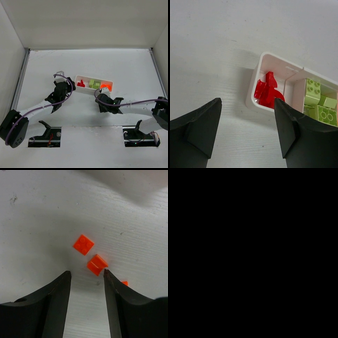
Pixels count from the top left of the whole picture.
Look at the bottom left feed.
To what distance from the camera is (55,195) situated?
0.131 metres

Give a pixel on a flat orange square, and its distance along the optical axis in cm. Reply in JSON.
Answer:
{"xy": [83, 244], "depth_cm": 14.2}

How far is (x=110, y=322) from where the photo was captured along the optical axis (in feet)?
0.290

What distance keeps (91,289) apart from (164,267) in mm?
85

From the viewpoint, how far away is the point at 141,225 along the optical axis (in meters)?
0.134

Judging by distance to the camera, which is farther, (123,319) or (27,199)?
(27,199)

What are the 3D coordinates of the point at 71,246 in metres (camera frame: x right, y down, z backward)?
(-0.012, -0.008, -0.145)

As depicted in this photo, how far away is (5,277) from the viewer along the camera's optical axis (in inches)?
6.29

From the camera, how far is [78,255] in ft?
0.482

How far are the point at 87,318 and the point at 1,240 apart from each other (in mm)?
131

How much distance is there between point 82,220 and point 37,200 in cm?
4.6

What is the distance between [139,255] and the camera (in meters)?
0.143

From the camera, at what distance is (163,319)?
31 mm

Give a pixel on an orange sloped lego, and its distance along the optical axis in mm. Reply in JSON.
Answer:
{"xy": [97, 264], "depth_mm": 146}

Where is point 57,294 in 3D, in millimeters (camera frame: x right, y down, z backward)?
(-17, 27, -91)

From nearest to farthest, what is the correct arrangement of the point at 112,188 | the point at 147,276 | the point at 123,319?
the point at 123,319
the point at 112,188
the point at 147,276

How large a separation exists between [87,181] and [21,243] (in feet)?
0.296

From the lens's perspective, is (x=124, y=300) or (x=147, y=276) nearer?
(x=124, y=300)

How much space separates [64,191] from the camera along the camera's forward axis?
0.130 meters
